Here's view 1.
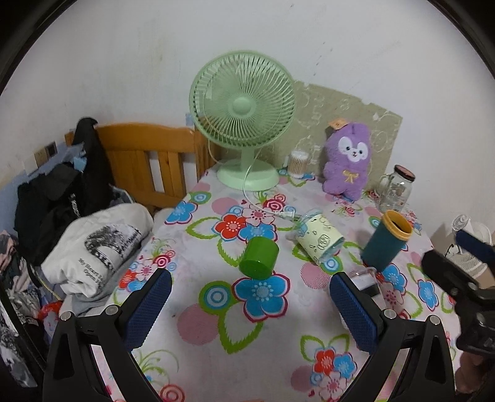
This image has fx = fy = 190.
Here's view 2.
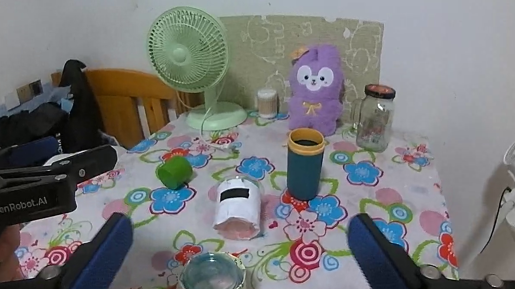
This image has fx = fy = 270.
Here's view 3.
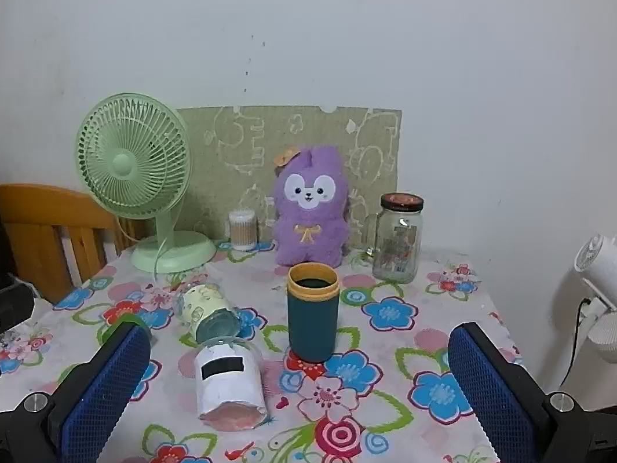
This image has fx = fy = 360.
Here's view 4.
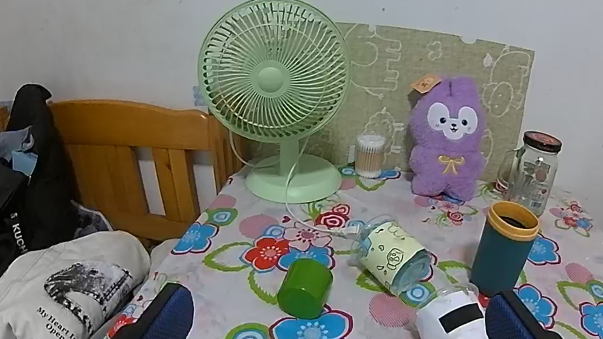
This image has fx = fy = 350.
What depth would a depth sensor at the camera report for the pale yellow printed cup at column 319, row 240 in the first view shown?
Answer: It's about 28.5 cm away.
